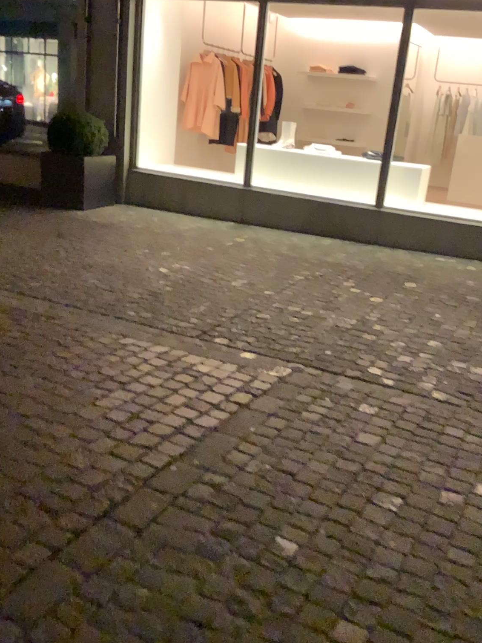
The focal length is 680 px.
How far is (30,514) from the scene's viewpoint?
2.28 m

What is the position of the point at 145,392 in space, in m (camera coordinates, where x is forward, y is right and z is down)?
(3.24, -0.45, 0.33)

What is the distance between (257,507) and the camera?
7.88 feet

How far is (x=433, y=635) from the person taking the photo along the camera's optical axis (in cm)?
186

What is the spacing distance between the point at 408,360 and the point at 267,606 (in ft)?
7.39

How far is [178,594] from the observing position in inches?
77.3

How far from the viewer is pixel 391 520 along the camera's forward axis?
7.79ft

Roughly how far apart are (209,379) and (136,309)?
1198 mm

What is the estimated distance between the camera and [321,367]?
3.74 meters

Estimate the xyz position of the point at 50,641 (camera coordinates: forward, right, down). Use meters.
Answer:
(1.77, -0.48, 0.81)

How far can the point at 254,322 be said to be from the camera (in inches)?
173

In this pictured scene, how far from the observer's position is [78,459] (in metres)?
2.62

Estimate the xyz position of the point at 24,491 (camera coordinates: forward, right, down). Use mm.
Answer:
(2401, -745, 587)

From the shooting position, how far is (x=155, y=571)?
2.05 metres

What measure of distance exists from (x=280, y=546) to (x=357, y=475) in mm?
572
